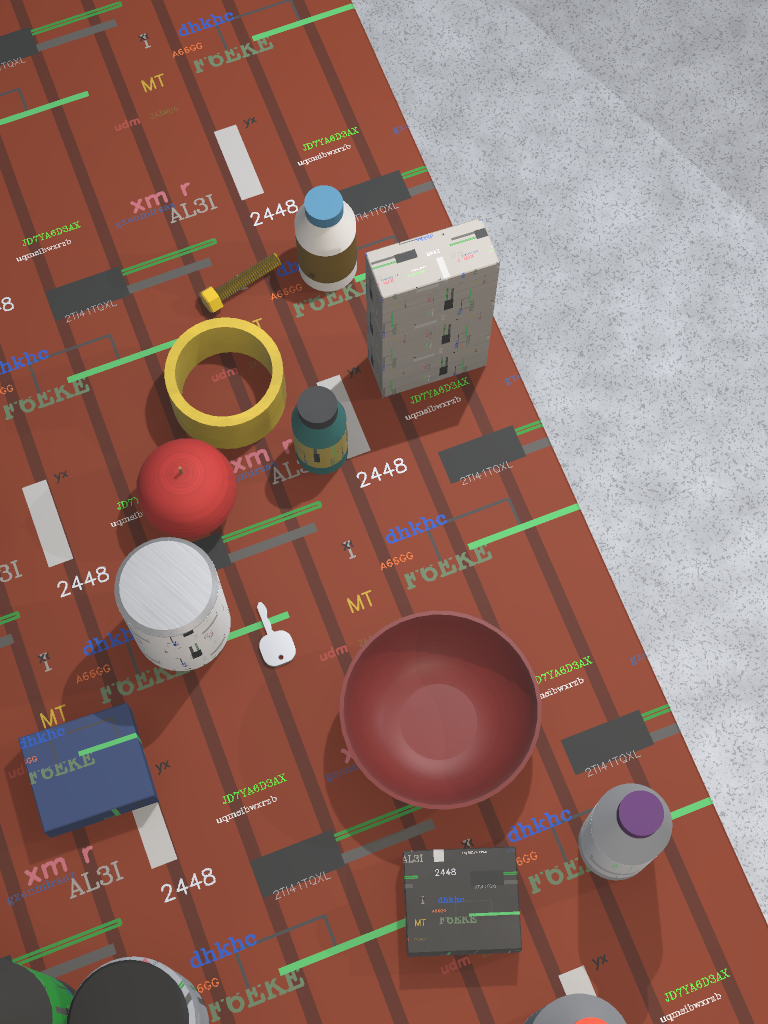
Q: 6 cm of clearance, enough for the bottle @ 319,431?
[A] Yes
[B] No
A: A
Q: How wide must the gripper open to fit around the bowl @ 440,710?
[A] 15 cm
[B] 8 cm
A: A
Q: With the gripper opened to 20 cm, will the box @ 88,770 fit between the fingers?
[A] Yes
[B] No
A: A
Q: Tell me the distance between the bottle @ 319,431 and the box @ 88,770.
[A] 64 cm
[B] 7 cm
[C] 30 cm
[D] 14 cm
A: C
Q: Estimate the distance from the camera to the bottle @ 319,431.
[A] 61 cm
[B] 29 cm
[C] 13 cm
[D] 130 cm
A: D
